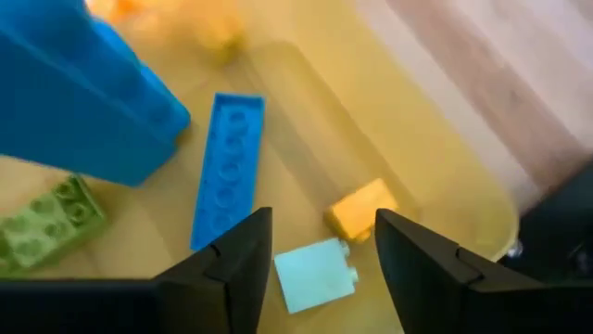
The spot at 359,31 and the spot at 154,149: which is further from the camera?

the spot at 359,31

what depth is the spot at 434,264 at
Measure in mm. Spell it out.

sixty-eight millimetres

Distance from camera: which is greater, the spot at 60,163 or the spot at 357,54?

the spot at 357,54

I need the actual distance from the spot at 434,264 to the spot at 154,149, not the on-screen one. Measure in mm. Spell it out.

one hundred fifty-eight millimetres

